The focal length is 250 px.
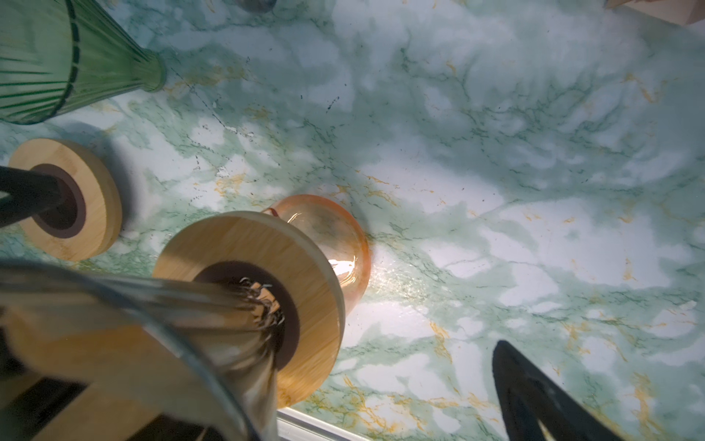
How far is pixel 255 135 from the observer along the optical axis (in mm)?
205

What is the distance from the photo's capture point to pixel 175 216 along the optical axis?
9.02 inches

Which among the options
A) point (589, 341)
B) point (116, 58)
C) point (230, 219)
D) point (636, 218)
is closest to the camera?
point (230, 219)

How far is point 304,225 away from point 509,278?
17.5 centimetres

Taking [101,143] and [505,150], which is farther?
[101,143]

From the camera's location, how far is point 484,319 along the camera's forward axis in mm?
212

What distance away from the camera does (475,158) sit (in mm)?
188

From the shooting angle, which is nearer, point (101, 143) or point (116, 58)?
point (116, 58)

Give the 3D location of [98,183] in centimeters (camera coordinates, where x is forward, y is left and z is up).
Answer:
(20.1, 22.6, 2.4)

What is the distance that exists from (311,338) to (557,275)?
19.4cm

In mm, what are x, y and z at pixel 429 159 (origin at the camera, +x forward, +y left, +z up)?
(192, -44, 40)

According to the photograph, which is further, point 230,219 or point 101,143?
point 101,143

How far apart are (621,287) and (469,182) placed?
0.470 ft

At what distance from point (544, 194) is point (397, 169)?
0.368 feet

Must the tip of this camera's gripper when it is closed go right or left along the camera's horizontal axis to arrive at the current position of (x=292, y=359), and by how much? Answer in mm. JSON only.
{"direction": "left", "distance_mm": 39}

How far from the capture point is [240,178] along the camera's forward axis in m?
0.214

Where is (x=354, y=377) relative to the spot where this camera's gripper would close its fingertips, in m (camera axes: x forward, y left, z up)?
(0.145, 0.017, -0.098)

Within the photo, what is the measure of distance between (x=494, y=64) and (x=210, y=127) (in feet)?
0.749

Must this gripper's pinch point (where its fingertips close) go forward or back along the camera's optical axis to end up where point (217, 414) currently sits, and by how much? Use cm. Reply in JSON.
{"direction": "back", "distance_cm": 3.6}

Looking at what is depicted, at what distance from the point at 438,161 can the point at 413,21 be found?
0.094 meters

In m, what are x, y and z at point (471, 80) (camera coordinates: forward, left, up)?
(0.178, -0.071, 0.091)

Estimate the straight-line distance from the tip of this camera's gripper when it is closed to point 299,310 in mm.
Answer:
41

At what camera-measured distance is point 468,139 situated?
18.6 cm

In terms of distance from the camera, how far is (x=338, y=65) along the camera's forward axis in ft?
0.613

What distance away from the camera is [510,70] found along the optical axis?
0.570 feet

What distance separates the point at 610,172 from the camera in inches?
7.03

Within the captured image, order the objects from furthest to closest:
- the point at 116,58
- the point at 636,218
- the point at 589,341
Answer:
the point at 589,341 → the point at 636,218 → the point at 116,58
